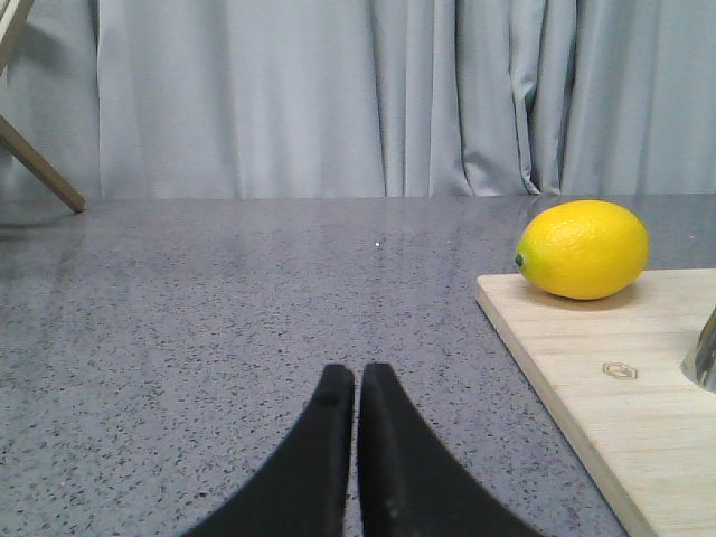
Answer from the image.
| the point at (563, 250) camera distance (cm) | 34.7 |
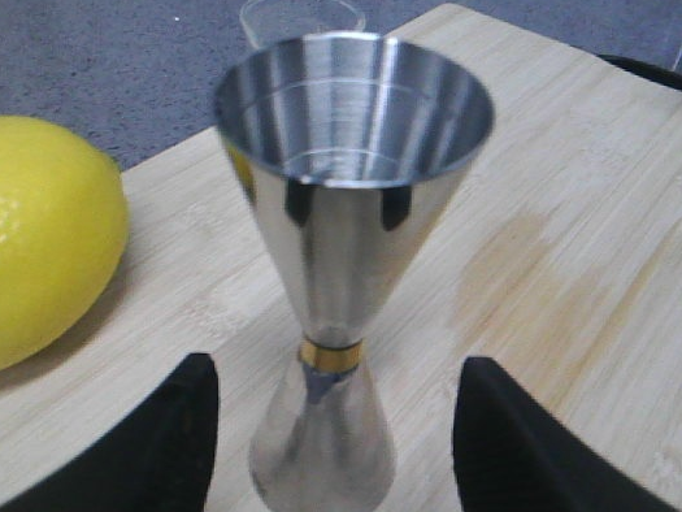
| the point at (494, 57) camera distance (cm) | 36.0 |
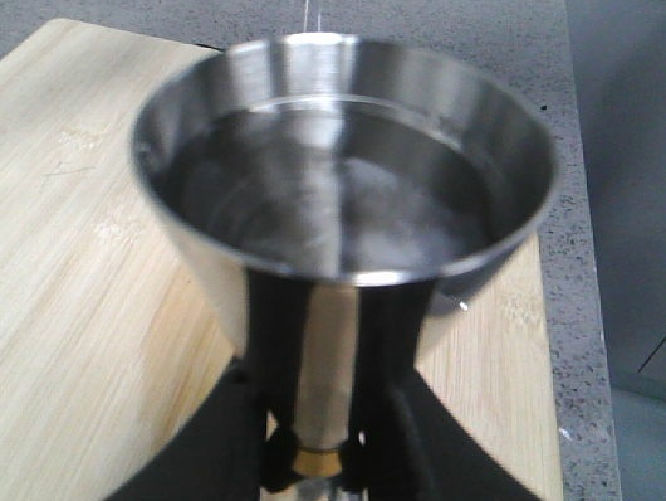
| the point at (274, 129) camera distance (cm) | 11.5 |
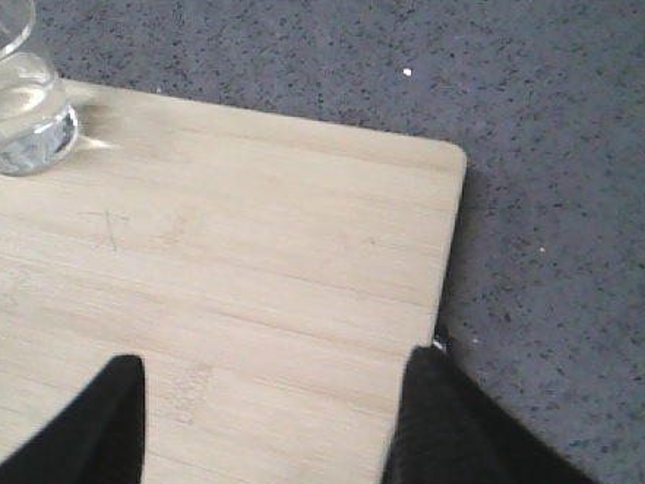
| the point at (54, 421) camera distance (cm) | 8.9 |
